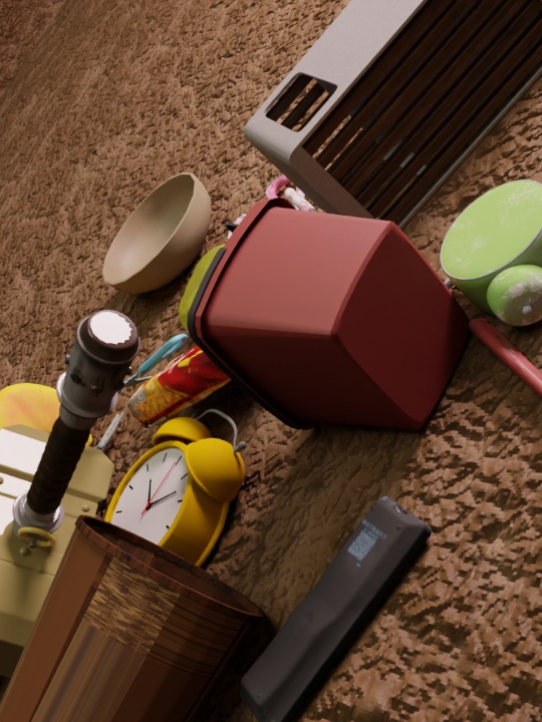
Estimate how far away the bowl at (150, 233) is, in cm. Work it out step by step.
Endpoints: (106, 283), (204, 185)
Physical span ≈ 15.3 cm
Span in pixels = √((204 − 106)² + (283 − 185)²) = 139 px
Focal length ≈ 920 px
Distance = focal length × physical span / span in pixels = 920 × 15.3 / 139 = 101.3 cm
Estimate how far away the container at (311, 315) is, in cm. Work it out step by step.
Endpoints: (188, 320), (467, 320)
Physical span ≈ 19.2 cm
Span in pixels = 467 − 188 = 279 px
Distance = focal length × physical span / span in pixels = 920 × 19.2 / 279 = 63.3 cm
